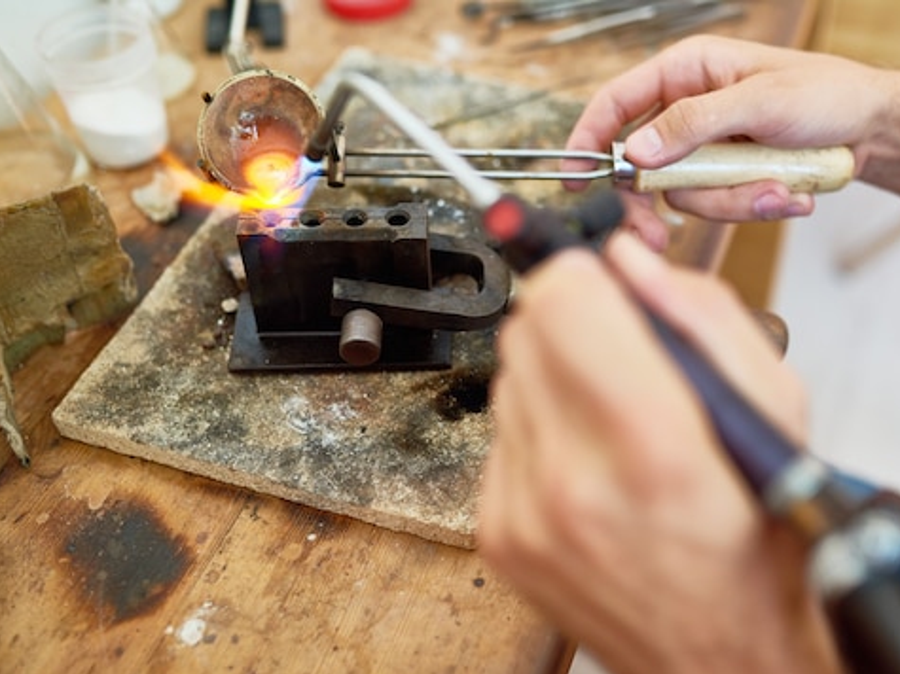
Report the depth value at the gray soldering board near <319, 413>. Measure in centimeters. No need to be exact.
63 centimeters
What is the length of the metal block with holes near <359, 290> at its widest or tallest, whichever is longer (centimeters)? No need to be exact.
12 centimeters
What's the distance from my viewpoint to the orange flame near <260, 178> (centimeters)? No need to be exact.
65 centimeters
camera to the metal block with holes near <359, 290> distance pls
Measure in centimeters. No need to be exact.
62 centimeters
